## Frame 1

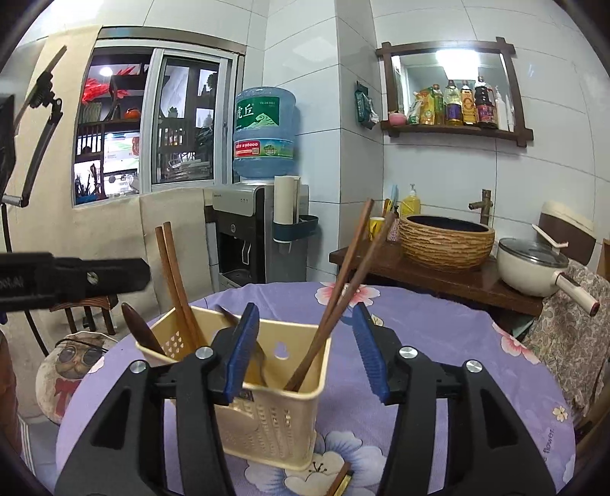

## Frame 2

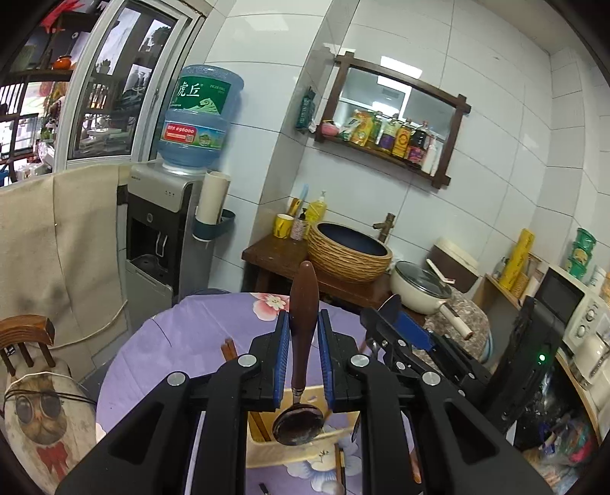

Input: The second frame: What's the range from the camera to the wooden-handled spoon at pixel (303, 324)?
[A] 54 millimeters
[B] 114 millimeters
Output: [B] 114 millimeters
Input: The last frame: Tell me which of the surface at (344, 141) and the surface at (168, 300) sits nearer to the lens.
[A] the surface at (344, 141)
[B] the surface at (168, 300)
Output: [B] the surface at (168, 300)
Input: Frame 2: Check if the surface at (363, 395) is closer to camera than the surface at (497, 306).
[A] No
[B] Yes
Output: [B] Yes
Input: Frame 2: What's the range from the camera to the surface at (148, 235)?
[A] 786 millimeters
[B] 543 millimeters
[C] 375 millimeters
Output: [A] 786 millimeters
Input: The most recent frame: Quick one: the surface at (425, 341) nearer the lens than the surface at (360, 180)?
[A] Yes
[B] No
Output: [A] Yes
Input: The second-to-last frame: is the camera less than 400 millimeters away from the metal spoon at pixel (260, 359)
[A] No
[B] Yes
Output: [B] Yes
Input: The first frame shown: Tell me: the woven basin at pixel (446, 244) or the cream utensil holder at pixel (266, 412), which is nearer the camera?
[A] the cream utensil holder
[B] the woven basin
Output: [A] the cream utensil holder
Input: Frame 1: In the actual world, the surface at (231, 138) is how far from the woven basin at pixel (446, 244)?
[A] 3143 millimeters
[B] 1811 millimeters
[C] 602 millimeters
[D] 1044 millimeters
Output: [D] 1044 millimeters
